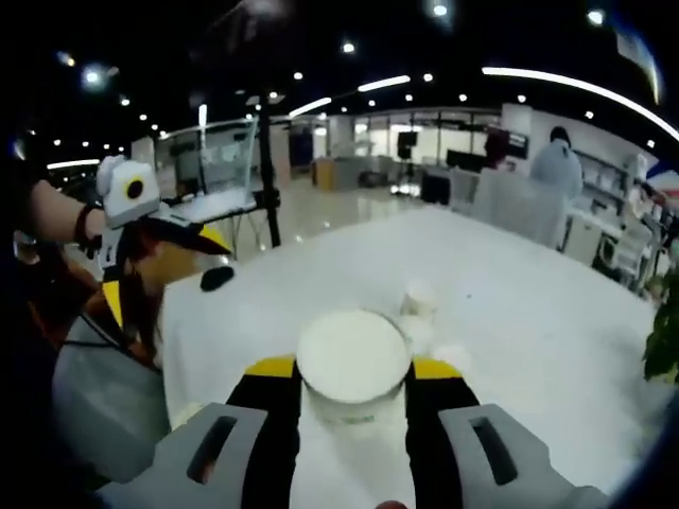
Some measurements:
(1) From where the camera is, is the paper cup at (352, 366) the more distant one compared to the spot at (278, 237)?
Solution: no
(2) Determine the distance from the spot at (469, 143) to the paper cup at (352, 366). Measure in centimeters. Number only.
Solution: 559.8
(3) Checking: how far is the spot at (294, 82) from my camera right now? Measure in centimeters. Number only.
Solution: 365.5
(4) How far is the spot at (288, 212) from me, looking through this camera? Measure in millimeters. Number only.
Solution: 3746
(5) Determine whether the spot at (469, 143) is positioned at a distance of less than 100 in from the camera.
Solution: no
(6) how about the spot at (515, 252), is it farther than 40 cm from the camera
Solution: yes
